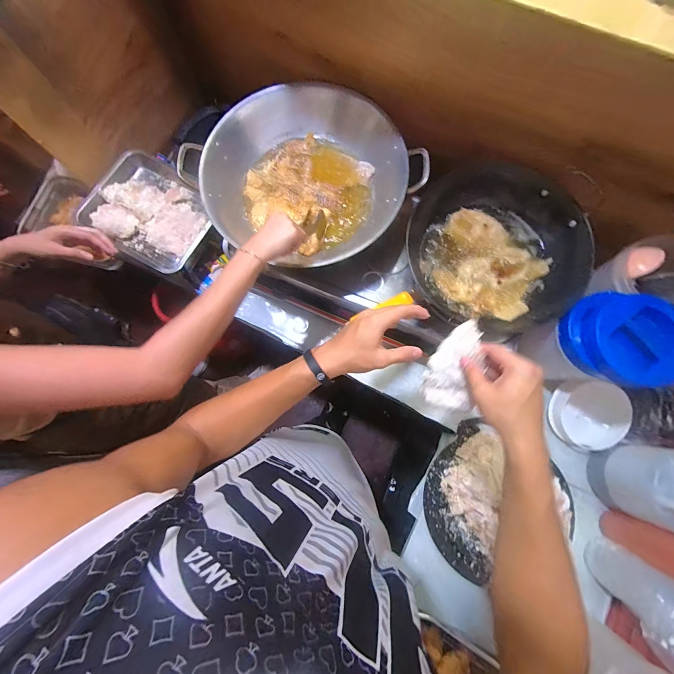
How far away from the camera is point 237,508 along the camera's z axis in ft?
0.805

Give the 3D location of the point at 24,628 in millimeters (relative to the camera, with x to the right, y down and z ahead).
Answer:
(-140, 130, 135)

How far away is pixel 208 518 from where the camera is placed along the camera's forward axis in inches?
8.68

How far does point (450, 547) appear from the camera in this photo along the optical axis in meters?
0.689

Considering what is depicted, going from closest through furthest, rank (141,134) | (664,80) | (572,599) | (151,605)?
(151,605), (572,599), (664,80), (141,134)

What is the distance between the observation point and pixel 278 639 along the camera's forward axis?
0.570 ft

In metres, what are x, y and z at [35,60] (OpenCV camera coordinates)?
(-0.551, -0.506, 0.553)

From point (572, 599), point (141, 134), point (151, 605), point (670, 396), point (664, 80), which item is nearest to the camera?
point (151, 605)

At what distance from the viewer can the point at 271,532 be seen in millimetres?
242

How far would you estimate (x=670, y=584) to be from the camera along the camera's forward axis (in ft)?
1.696

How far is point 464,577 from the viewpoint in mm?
664

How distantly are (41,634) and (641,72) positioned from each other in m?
1.015

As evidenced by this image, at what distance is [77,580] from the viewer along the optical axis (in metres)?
0.156

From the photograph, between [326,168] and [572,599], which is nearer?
[572,599]

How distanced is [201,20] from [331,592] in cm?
109.8

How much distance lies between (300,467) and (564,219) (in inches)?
27.95

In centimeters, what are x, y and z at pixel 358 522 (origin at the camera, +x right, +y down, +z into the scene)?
(2.6, 22.3, 36.3)

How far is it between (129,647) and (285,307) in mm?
752

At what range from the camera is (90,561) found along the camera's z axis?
0.536 ft

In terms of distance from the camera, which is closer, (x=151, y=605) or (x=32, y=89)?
(x=151, y=605)

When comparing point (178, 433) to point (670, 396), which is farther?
point (670, 396)

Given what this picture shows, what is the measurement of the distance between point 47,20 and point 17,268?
1.450ft

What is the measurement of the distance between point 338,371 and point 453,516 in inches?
21.99
